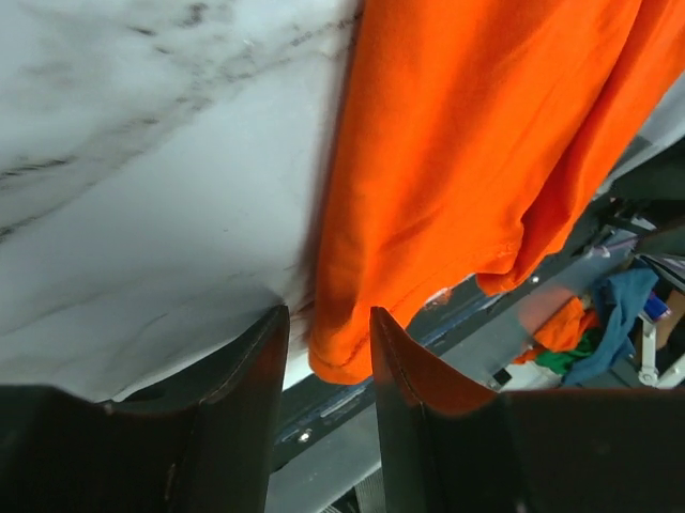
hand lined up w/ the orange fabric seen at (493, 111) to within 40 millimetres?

nope

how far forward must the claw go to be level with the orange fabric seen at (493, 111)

26 millimetres

